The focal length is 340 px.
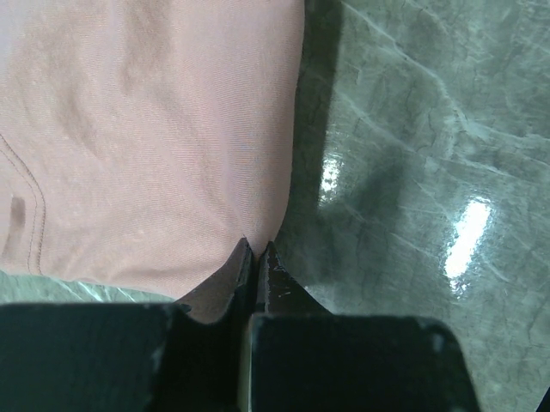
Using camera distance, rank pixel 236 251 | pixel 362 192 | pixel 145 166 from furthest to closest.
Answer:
pixel 145 166
pixel 362 192
pixel 236 251

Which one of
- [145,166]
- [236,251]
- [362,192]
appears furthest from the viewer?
[145,166]

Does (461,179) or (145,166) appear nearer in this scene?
(461,179)

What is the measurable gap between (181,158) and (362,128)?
0.089 meters

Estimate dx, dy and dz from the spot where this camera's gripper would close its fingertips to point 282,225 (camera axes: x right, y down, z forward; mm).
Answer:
(10, -9, 21)

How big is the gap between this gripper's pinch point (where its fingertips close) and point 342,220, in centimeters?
4.1

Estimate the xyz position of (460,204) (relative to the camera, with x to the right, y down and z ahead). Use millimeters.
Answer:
(78, -1, 139)

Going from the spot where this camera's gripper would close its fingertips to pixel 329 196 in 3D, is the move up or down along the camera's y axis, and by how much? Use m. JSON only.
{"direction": "up", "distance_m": 0.023}

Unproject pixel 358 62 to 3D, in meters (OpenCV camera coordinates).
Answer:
(0.037, -0.063, 0.144)

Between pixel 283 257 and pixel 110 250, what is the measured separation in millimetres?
106

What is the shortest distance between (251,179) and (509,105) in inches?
4.16

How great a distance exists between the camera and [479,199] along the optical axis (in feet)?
0.446

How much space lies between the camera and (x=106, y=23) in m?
0.164

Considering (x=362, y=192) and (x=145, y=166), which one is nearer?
(x=362, y=192)

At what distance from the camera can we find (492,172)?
0.133m

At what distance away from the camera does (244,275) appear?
10.1 centimetres

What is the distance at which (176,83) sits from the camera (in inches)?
6.32

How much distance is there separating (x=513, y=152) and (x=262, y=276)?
4.29 inches

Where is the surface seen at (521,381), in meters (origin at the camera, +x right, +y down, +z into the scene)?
(0.105, 0.074, 0.142)

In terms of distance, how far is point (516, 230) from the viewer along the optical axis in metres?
0.133

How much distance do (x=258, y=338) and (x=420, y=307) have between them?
5.56 inches

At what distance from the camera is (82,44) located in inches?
6.72

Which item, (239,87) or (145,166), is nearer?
(239,87)

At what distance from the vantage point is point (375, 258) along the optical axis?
156mm

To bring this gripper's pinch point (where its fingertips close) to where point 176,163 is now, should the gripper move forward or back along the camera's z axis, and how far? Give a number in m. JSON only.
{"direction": "forward", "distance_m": 0.022}

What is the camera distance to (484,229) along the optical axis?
0.137 meters

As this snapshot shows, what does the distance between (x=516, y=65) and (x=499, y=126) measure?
2.2 centimetres
